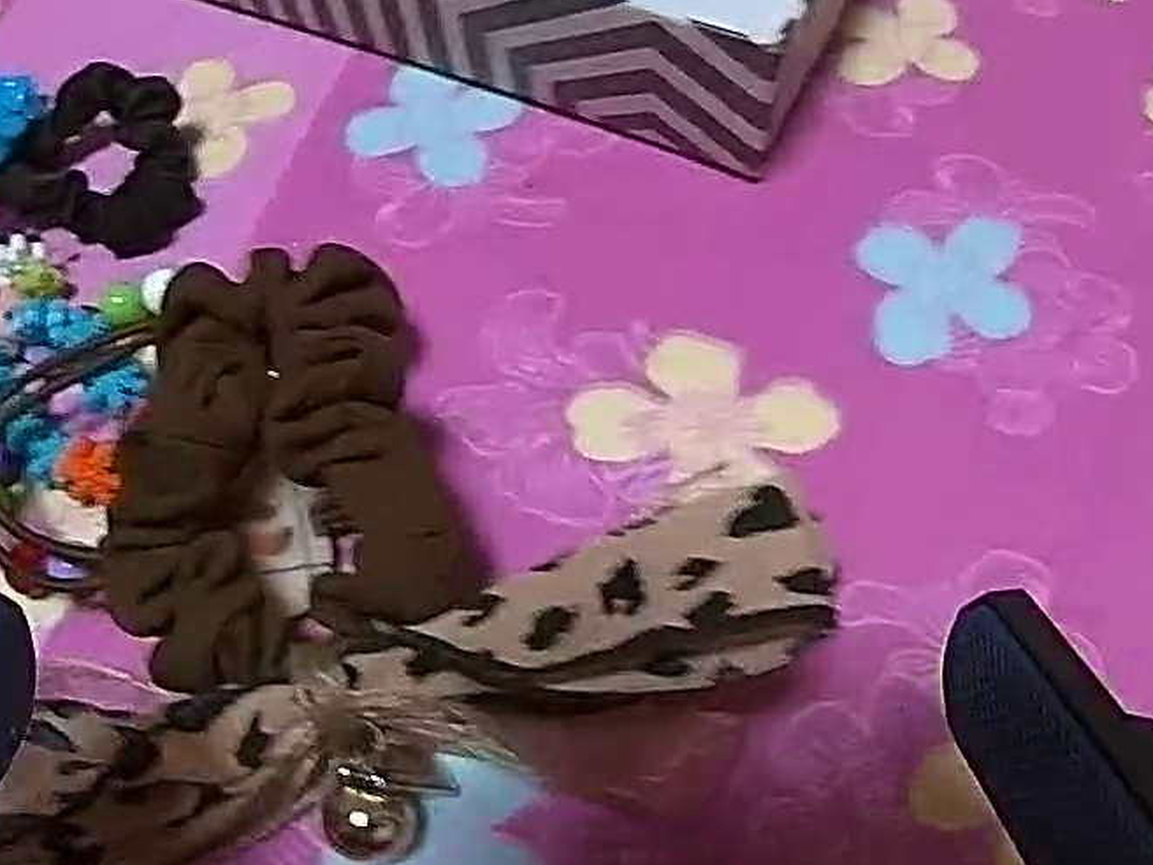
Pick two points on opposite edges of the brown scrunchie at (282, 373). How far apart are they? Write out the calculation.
Physical span ~ 4.8 cm
Edges: (111, 510), (401, 413)
Span in the image = sqrt((401 - 111)**2 + (510 - 413)**2) = 306 px
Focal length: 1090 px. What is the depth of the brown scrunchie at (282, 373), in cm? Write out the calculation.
Distance from the camera = focal length * physical span / span in the image = 1090 * 4.8 / 306 = 17.1 cm
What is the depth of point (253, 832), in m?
0.147
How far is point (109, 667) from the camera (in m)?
0.170
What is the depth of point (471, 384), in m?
0.198
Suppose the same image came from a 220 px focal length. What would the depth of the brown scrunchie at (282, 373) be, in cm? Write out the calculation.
Distance from the camera = focal length * physical span / span in the image = 220 * 4.8 / 306 = 3.5 cm
